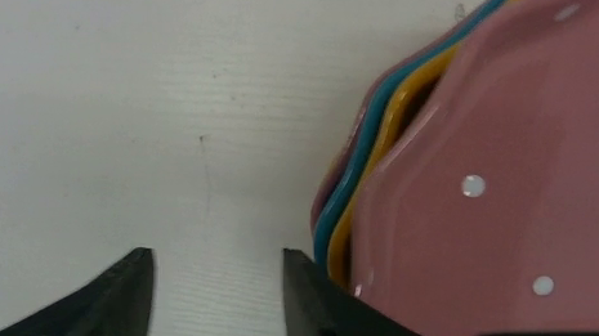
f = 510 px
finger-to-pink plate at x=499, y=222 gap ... 7.9 centimeters.
